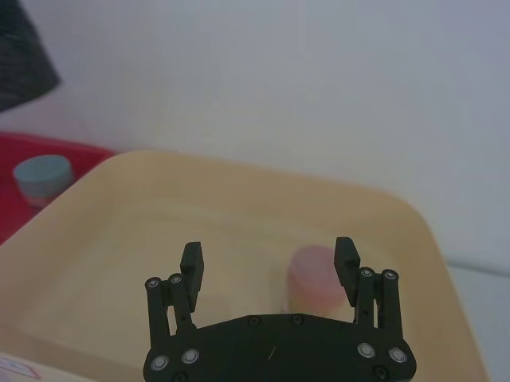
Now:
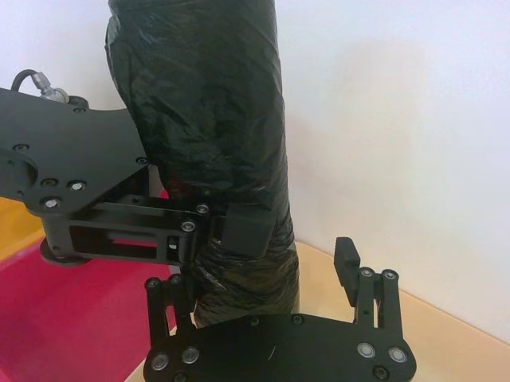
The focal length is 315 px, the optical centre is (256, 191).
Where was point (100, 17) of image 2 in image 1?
out of view
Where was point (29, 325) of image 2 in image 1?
out of view
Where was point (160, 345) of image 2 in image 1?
on the gripper
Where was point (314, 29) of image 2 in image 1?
out of view
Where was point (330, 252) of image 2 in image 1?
[178, 154]
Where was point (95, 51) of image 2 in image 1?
out of view
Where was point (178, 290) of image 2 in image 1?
on the gripper
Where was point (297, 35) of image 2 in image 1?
out of view
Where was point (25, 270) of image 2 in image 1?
out of view
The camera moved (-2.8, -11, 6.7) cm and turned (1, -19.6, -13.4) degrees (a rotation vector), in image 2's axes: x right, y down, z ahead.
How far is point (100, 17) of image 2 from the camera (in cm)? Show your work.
Same point in image 1: out of view, so can't triangulate
Depth ≈ 35.9 cm
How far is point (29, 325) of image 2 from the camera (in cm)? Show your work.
Same point in image 1: out of view, so can't triangulate
Depth ≈ 31.0 cm
